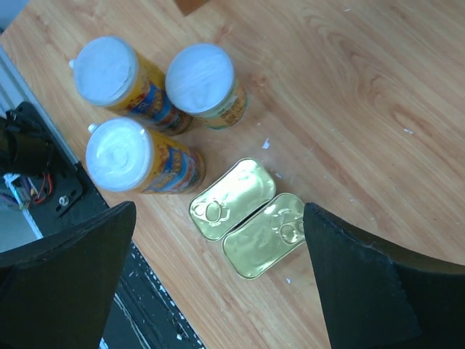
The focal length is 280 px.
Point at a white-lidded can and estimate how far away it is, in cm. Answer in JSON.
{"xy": [204, 87], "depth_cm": 29.3}
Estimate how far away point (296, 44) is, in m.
0.357
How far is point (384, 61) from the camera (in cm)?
32.7
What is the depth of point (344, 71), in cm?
33.8
